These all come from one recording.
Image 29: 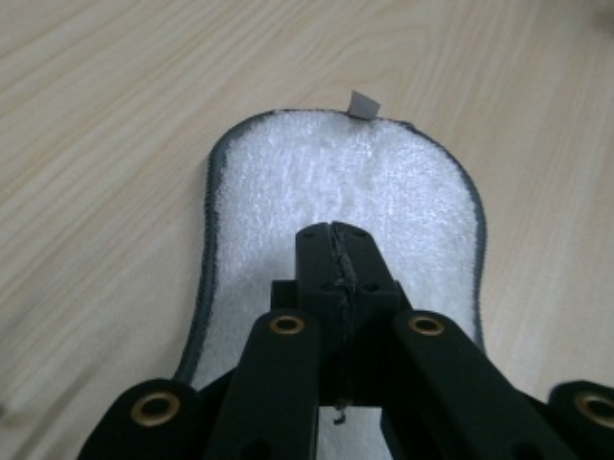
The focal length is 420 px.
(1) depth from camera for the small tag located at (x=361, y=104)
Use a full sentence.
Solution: The camera sees the small tag located at (x=361, y=104) at a depth of 16.8 cm.
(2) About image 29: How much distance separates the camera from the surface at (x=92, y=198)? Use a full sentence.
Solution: The range from the camera to the surface at (x=92, y=198) is 14.2 cm.
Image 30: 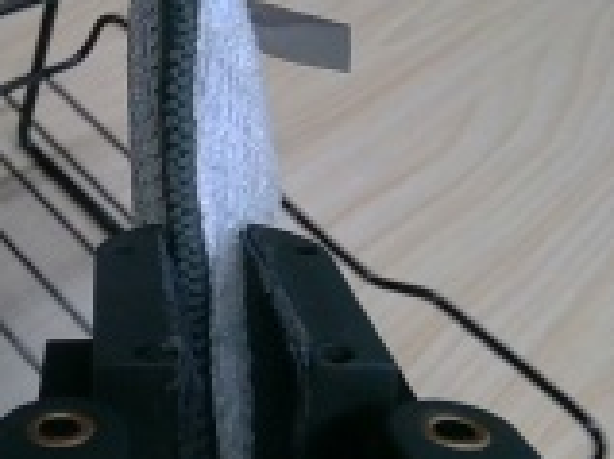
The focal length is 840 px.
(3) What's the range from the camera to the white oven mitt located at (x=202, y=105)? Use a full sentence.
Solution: Measured from the camera, the white oven mitt located at (x=202, y=105) is 12.3 cm away.
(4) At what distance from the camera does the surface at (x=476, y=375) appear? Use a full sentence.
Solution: From where the picture was taken, the surface at (x=476, y=375) is about 29.8 cm away.
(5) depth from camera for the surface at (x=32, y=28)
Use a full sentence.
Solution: The image puts the surface at (x=32, y=28) at a depth of 31.4 cm.
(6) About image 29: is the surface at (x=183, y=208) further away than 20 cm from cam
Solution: Nope
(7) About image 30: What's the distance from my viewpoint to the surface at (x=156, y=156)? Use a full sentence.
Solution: Relative to the camera, the surface at (x=156, y=156) sits at a depth of 11.9 cm.
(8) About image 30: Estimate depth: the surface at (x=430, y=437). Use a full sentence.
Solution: The distance from the camera to the surface at (x=430, y=437) is 7.3 cm.
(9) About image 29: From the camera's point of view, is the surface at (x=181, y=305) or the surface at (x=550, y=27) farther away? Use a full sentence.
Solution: In terms of distance to the camera, between the surface at (x=550, y=27) and the surface at (x=181, y=305) the larger belongs to the surface at (x=550, y=27).
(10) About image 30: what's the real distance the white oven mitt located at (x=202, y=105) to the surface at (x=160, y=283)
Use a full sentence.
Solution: As the crow flies, the white oven mitt located at (x=202, y=105) to the surface at (x=160, y=283) is 4.0 cm.
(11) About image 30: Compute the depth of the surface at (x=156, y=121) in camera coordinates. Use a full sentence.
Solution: The camera sees the surface at (x=156, y=121) at a depth of 12.2 cm.
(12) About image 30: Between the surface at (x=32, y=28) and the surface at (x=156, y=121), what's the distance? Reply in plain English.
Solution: Straight-line distance, the surface at (x=32, y=28) to the surface at (x=156, y=121): 21.8 cm.
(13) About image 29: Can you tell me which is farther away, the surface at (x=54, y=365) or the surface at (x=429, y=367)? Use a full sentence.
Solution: For the surface at (x=54, y=365) versus the surface at (x=429, y=367), the deeper object is the surface at (x=54, y=365).
